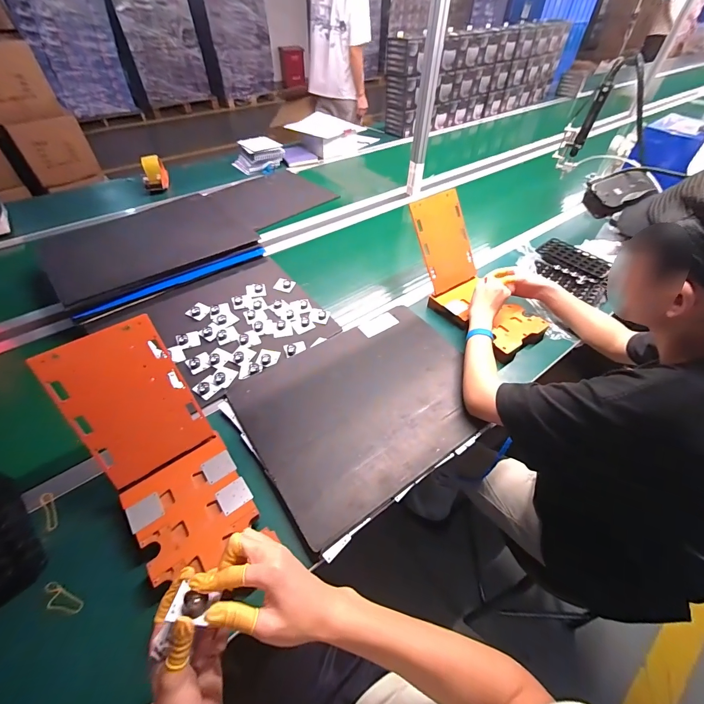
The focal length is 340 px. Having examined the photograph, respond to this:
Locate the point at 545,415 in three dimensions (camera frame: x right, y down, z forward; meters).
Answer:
(0.309, 0.102, 0.547)

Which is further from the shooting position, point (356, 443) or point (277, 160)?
point (277, 160)

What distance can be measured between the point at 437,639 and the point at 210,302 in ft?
2.607

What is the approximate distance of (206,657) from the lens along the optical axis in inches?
13.76

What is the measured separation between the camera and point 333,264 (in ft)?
3.383

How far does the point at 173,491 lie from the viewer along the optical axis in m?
0.545

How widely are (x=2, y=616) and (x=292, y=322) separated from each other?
0.656 metres

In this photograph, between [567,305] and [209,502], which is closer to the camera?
[209,502]

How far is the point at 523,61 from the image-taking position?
1.894m

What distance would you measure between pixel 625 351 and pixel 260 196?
1.248m

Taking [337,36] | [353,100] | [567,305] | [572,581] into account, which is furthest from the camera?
[353,100]

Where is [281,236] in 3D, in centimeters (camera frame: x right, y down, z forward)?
(-21.5, -35.4, 104.7)

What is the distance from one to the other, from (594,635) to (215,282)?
152.4cm

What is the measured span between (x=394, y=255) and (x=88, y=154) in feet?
7.190

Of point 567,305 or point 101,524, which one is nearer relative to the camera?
point 101,524

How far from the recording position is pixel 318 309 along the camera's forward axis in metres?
0.868

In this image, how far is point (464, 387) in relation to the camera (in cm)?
68.4

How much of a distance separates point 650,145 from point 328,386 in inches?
59.01

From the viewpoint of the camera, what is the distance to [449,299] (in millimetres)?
872

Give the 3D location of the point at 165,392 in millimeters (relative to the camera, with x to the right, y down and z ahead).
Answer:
(-306, 66, 560)

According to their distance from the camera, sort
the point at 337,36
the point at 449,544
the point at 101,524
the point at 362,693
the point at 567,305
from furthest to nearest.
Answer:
1. the point at 337,36
2. the point at 449,544
3. the point at 567,305
4. the point at 101,524
5. the point at 362,693

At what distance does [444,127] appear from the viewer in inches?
72.89

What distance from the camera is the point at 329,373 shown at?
2.404 ft
